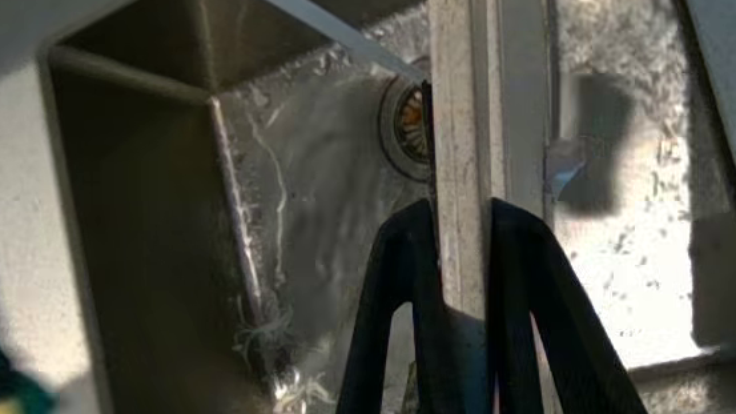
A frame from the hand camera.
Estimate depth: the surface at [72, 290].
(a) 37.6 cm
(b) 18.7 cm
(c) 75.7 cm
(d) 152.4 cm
c
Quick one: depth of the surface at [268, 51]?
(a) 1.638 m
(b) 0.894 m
b
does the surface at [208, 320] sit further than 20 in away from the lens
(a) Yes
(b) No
a
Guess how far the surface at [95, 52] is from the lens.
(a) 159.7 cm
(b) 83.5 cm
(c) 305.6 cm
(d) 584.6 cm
b
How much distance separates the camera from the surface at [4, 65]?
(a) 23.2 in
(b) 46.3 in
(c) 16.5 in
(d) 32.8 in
d
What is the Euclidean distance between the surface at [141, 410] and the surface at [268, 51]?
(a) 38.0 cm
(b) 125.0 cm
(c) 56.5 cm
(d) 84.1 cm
a
